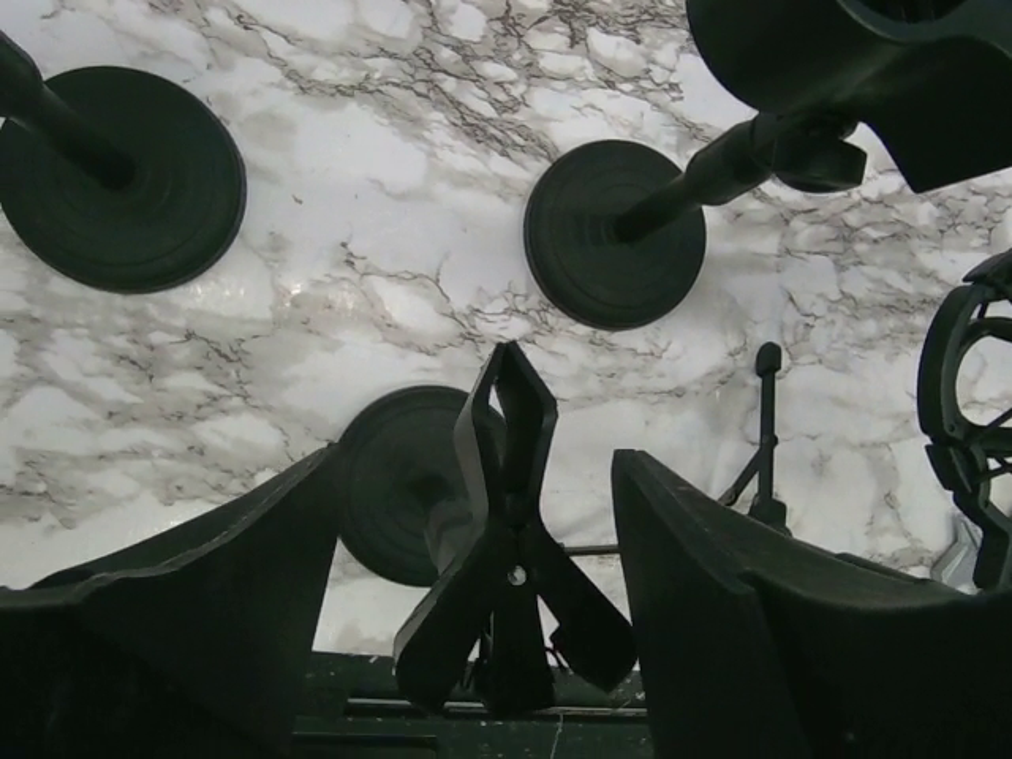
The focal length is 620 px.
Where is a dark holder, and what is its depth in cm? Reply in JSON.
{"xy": [124, 174], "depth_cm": 28.8}
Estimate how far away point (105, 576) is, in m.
0.074
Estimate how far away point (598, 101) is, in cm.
36.5
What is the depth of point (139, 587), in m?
0.070
